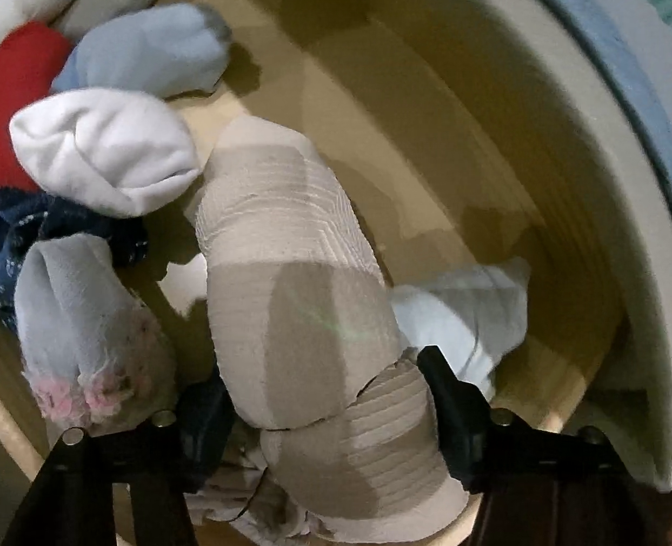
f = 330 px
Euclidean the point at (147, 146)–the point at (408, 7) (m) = 0.17
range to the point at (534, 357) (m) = 0.16
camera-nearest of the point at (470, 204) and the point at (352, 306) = point at (352, 306)
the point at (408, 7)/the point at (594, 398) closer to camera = point at (594, 398)
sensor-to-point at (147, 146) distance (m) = 0.08
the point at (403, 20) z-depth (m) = 0.16
